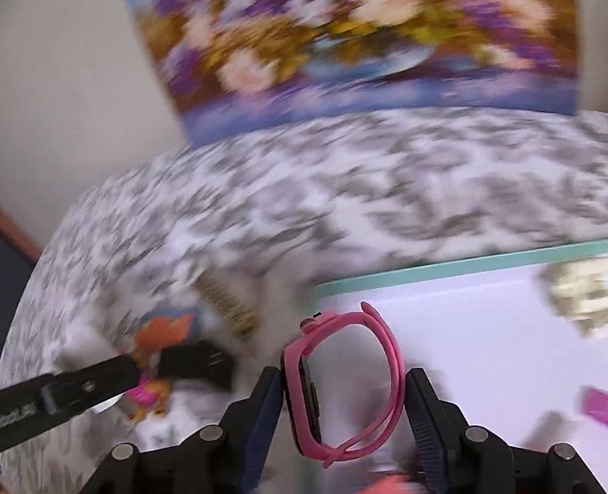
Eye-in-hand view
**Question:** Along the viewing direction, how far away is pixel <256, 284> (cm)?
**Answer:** about 25.7 centimeters

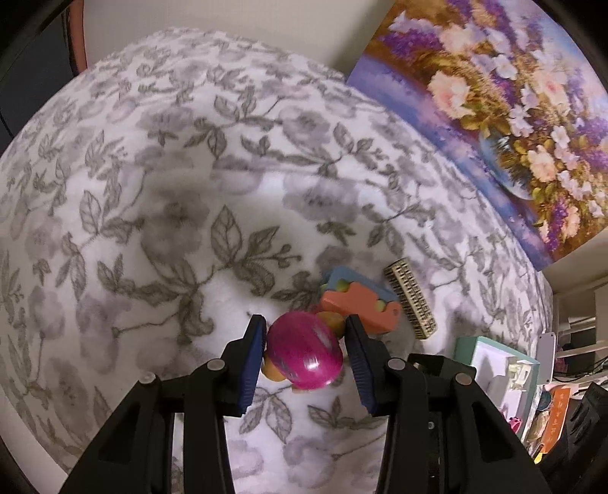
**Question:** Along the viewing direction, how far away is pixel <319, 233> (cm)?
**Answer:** about 20.2 centimeters

